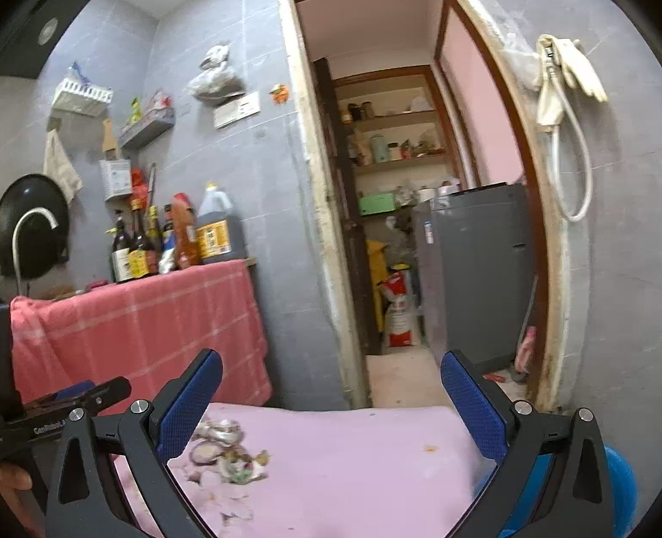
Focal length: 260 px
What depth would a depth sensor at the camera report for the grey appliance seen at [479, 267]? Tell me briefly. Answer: 0.977 m.
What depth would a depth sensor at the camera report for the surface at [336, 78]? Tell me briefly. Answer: 1.760 m.
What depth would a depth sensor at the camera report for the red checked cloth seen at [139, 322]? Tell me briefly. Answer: 0.344 m.
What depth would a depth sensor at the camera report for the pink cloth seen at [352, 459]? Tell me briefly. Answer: 0.237 m.
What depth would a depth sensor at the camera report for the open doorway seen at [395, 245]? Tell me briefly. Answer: 1.682 m.
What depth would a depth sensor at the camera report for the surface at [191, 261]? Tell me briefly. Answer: 0.678 m.
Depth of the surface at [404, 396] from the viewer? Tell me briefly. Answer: 1.088 m or so.
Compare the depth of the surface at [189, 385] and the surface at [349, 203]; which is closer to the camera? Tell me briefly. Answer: The closer one is the surface at [189, 385].
